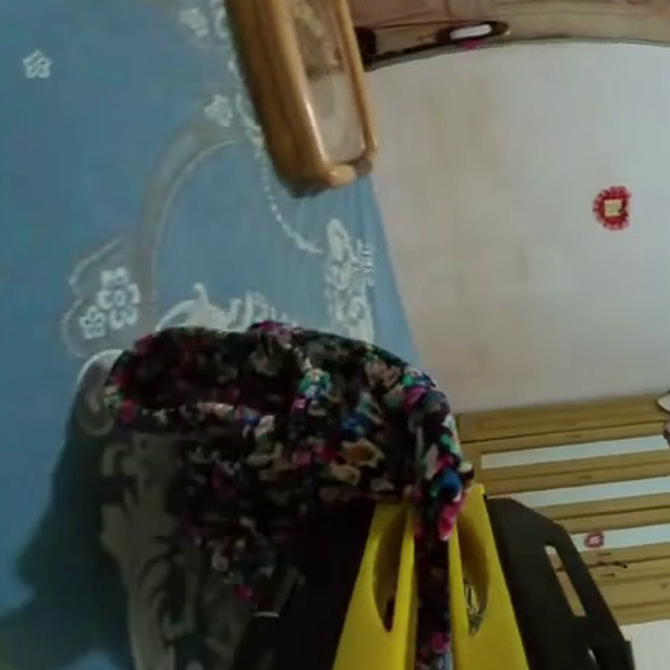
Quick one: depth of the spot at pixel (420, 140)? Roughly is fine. about 3.3 meters
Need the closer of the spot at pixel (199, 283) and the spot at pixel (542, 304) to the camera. the spot at pixel (199, 283)
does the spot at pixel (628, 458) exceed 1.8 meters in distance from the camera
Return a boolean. true
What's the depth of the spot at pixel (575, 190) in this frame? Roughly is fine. about 3.0 meters
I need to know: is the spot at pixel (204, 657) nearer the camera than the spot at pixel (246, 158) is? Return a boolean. true
